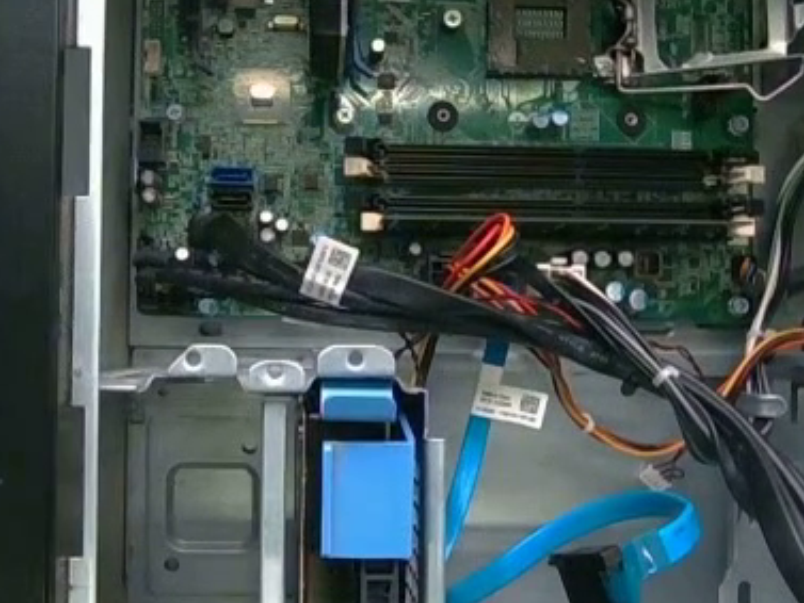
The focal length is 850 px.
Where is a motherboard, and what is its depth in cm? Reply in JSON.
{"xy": [389, 18], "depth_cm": 33.4}
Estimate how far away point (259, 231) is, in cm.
32.8
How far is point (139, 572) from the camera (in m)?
0.339
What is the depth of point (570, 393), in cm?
31.5
